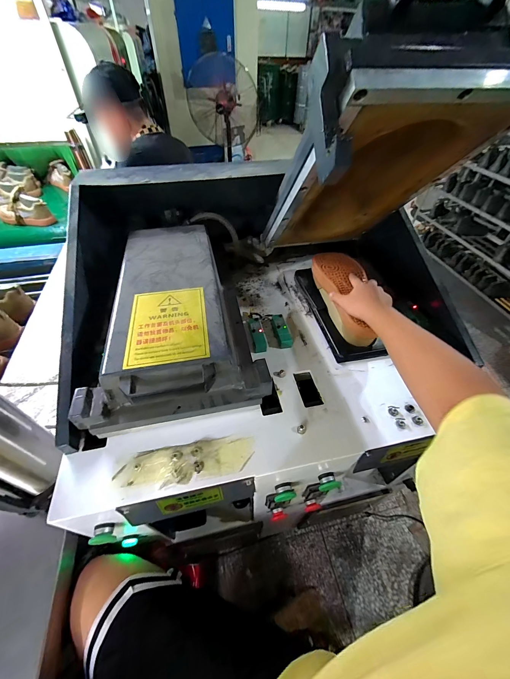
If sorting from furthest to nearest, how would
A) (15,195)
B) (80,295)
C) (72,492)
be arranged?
(15,195)
(80,295)
(72,492)

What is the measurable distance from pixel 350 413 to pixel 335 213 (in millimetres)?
487

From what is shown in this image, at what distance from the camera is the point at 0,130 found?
1444mm

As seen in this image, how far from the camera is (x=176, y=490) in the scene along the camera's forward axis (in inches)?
16.20

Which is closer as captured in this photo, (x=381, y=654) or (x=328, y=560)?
(x=381, y=654)

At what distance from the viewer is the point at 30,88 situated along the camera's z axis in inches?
53.91

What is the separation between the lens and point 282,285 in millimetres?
747

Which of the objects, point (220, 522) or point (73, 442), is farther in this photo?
point (220, 522)

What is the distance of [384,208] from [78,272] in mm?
681

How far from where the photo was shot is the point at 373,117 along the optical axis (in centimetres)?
32.9

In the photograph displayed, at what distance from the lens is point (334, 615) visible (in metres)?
0.928

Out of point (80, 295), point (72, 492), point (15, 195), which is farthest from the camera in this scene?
point (15, 195)

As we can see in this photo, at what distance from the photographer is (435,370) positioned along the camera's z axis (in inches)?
14.90

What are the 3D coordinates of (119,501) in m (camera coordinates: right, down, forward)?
(-0.200, 0.240, 0.401)

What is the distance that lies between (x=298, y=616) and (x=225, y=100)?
2652 millimetres

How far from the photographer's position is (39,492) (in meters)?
0.493

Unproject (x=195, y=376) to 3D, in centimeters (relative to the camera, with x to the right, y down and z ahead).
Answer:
(-9.3, 5.7, 42.0)

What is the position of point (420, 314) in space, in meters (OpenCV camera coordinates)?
(0.393, -0.058, 0.645)

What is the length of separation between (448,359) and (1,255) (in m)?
1.522

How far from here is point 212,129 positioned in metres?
2.118

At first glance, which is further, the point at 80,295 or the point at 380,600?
the point at 380,600

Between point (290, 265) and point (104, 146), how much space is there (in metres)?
0.919

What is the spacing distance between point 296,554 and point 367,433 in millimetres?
853
